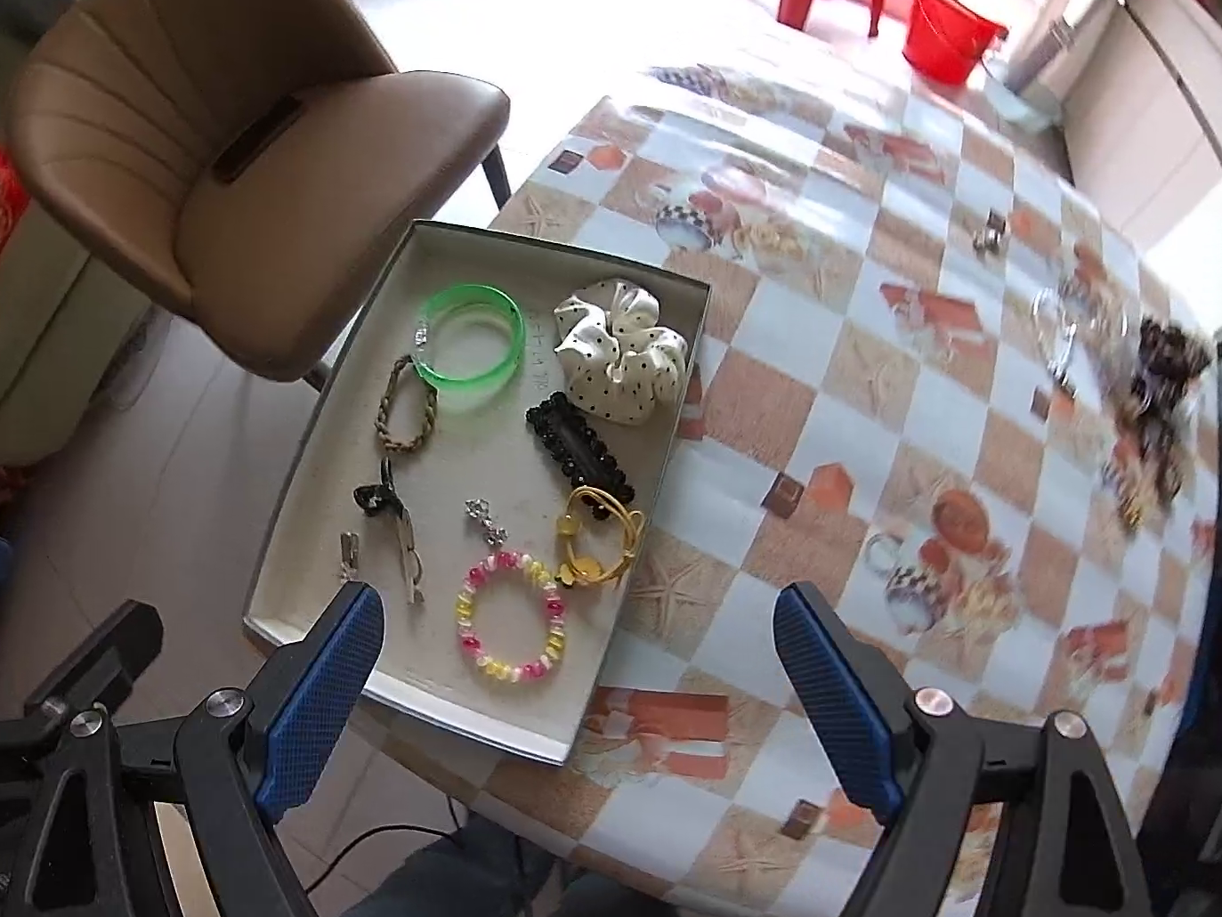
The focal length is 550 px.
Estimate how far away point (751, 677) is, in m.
0.29
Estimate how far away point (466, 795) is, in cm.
27.6
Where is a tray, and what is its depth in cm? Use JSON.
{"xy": [483, 451], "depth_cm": 32.9}
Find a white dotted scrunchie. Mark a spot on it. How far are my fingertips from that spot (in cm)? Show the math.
Where the fingertips would meet: at (580, 595), depth ≈ 12.9 cm
White dotted scrunchie: at (622, 363), depth ≈ 30.6 cm
Ahead = object depth - fingertip depth = 30.6 - 12.9 = 17.7 cm
Right of the fingertips ≈ 2.5 cm
Down from the fingertips ≈ -8.2 cm
Straight-line distance = √(ahead² + right² + down²) = √(17.7² + 2.5² + (-8.2)²) = 19.7 cm
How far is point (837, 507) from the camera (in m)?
0.31
